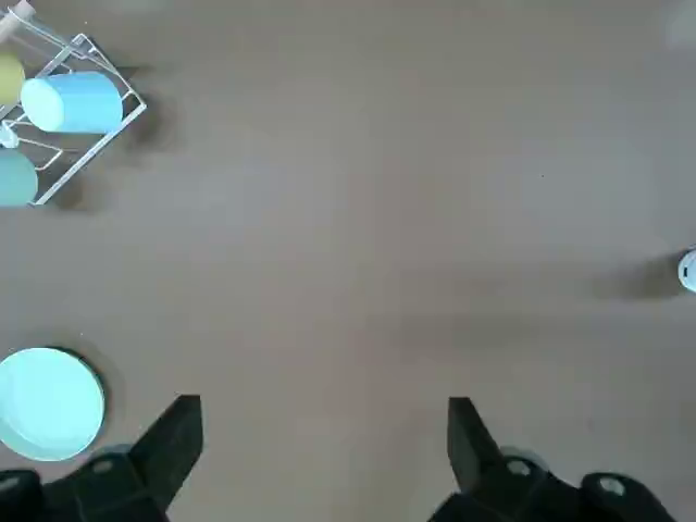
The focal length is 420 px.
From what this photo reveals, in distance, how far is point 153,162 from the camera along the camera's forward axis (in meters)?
0.635

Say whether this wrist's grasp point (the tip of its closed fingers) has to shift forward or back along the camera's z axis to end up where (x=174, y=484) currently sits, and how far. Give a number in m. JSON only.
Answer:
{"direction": "back", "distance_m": 0.038}

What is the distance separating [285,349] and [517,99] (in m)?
0.512

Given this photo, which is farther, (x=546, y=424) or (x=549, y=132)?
(x=546, y=424)

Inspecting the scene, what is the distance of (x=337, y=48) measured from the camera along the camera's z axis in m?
0.614

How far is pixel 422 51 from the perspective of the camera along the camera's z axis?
24.08 inches

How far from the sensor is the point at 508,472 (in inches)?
3.72

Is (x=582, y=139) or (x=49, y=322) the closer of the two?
(x=582, y=139)

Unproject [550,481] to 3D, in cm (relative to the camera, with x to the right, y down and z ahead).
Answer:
(4.7, 5.0, 9.7)

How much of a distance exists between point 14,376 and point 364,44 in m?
0.746

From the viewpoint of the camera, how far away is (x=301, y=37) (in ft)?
2.012

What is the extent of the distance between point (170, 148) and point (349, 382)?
45.1 centimetres

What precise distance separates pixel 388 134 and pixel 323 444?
49.3 centimetres

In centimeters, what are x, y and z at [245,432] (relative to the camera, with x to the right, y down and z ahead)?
(-16.8, 26.5, 67.3)

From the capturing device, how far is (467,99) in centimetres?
61.7

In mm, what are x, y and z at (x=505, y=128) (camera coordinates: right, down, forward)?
(229, -204, 620)

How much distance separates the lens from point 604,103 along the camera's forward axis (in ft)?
2.014

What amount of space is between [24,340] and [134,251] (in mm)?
234

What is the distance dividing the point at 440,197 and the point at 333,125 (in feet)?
0.631

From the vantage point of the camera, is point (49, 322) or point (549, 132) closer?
point (549, 132)

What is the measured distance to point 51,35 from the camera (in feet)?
1.688

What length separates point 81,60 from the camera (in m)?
0.617

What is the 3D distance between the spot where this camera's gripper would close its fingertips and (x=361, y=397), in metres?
0.532

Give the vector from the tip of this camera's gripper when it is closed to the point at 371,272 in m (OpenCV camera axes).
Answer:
(0.041, -0.042, 0.489)

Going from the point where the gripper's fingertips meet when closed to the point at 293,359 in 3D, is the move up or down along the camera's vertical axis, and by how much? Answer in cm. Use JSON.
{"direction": "down", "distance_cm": 9.4}
